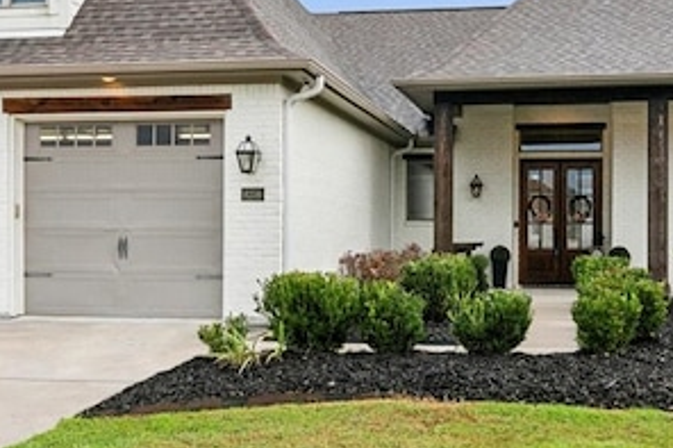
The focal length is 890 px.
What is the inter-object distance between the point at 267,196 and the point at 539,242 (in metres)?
6.56

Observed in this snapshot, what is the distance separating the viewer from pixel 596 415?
517 centimetres

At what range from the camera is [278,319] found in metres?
7.26

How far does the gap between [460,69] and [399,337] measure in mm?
6340

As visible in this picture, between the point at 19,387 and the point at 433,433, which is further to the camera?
the point at 19,387

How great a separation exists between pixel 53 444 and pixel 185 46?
21.6 feet

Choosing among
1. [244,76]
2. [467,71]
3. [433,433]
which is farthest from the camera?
[467,71]

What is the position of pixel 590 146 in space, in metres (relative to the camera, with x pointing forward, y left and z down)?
(14.89, -4.32, -1.31)

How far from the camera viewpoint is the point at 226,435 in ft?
16.2

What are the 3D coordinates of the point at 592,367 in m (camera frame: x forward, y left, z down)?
(6.59, -1.94, 1.08)

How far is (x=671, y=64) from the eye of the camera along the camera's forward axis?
12.0m

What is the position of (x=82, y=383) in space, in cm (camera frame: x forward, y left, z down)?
(688, 192, 122)

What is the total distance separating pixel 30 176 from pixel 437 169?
543 centimetres

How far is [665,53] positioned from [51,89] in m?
8.22

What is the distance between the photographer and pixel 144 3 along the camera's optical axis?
1145cm

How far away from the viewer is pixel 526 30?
1362cm

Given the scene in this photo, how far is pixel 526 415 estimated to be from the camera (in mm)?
5201

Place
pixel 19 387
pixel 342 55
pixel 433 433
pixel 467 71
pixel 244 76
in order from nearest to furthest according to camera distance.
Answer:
pixel 433 433, pixel 19 387, pixel 244 76, pixel 467 71, pixel 342 55

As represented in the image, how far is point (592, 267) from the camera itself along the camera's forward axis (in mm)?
10178

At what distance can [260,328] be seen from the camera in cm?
1030

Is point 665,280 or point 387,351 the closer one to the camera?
point 387,351

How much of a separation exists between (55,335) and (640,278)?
19.8ft

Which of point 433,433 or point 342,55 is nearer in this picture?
point 433,433
